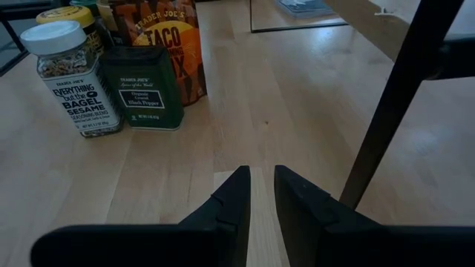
Question: Could you tell me whether the white-lidded jar located at (68, 70) would fit into a gap 0.029 m wide? Reply YES or NO.
Answer: NO

